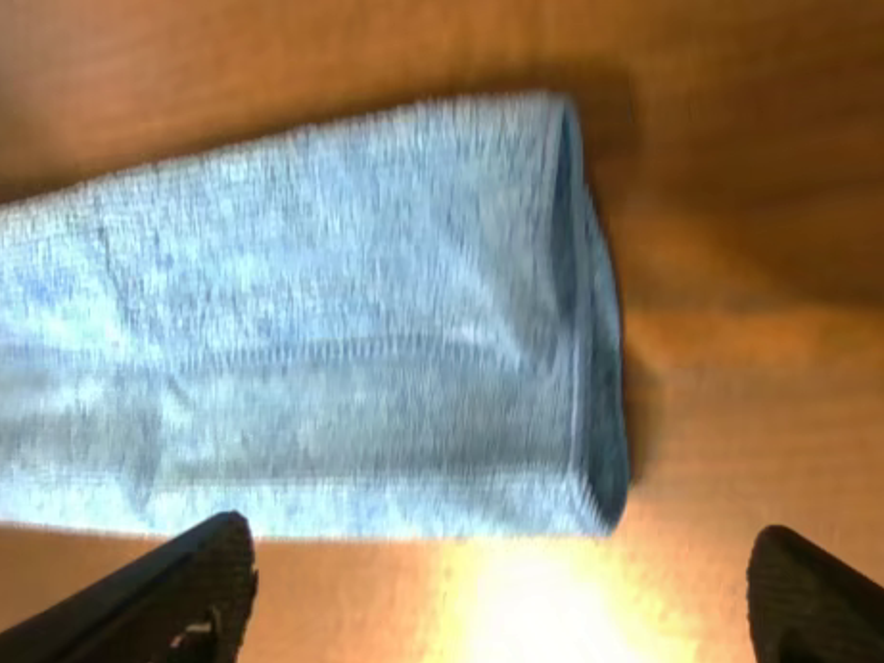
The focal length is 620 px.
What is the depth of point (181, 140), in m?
0.21
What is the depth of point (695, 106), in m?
0.15
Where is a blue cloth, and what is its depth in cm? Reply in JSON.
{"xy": [280, 328], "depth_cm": 18.2}
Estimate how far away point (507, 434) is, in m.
0.15
